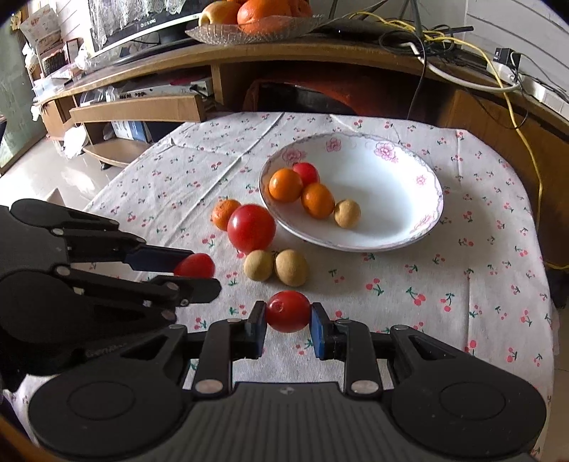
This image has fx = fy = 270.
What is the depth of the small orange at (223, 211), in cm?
25.3
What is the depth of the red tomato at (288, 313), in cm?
14.8
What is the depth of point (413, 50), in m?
0.280
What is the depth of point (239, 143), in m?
0.370
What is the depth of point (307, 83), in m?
0.416
